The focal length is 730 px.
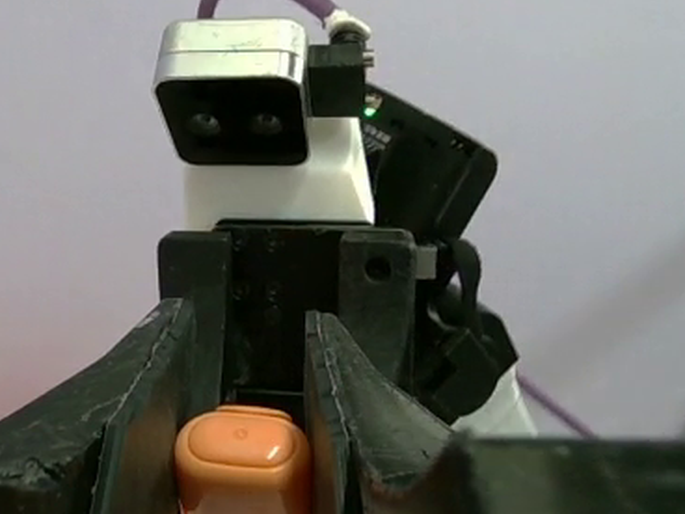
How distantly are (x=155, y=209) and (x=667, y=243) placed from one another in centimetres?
51.5

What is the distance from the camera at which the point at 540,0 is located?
681 millimetres

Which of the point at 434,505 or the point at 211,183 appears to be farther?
the point at 211,183

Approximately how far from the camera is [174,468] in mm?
120

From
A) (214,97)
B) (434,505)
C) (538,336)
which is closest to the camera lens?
(434,505)

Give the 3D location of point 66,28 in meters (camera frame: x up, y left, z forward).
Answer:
(0.244, 0.295, 0.752)

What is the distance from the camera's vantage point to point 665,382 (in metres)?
0.75

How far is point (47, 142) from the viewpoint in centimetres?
78.3

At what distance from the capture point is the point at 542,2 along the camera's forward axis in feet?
2.23

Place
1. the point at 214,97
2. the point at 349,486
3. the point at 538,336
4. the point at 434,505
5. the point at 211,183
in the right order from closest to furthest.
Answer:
the point at 434,505 < the point at 349,486 < the point at 214,97 < the point at 211,183 < the point at 538,336

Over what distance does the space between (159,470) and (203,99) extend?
109 millimetres

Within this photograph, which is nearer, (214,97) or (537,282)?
(214,97)

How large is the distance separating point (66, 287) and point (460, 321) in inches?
24.28

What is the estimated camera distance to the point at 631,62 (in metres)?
0.69

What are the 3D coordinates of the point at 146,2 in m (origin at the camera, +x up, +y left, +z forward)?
(0.262, 0.203, 0.733)

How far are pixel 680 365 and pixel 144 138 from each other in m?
0.59

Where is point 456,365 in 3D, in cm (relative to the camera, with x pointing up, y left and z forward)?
(-4.6, -4.8, 31.9)

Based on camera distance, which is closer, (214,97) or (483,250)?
(214,97)

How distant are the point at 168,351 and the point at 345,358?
3.0cm

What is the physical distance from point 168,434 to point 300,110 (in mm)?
103

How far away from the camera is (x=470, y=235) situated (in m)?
0.73

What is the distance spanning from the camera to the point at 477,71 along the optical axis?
699 millimetres

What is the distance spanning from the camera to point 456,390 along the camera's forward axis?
0.32 meters
